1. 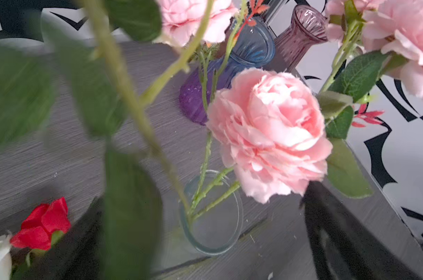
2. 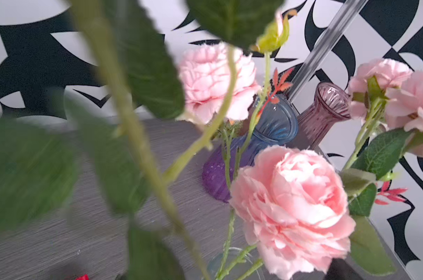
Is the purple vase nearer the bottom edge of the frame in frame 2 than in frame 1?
yes
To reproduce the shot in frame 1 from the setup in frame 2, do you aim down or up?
down
